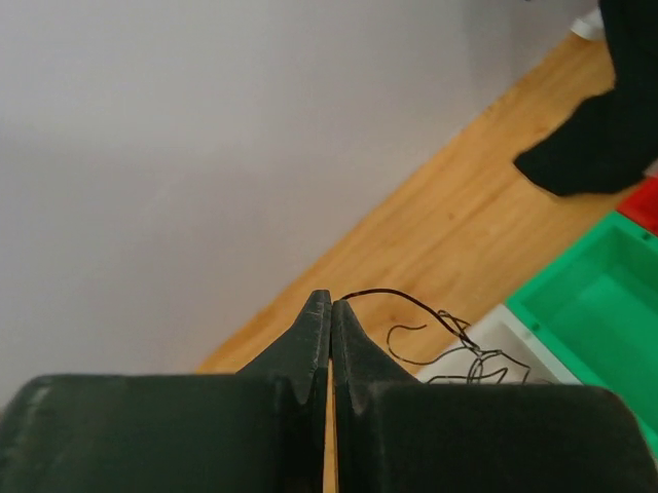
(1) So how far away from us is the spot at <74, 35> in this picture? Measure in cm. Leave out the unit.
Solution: 35.8
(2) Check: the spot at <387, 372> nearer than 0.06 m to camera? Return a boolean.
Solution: False
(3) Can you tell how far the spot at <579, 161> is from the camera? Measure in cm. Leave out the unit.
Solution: 46.5
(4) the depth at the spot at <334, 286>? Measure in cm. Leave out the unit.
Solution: 59.5
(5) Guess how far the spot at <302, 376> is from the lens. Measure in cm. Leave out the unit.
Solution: 8.1
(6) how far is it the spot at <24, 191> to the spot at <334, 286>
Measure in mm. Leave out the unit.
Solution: 359
